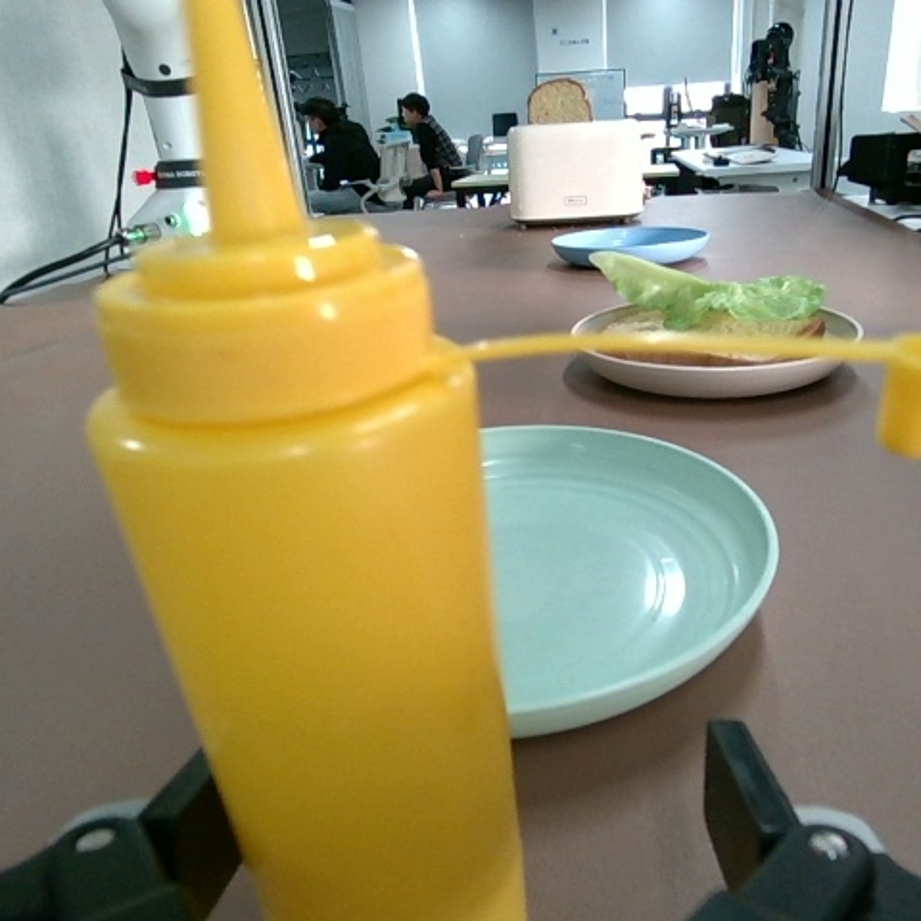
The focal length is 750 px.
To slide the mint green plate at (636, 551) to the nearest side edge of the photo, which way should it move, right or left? right
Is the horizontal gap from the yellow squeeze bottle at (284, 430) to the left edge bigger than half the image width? no
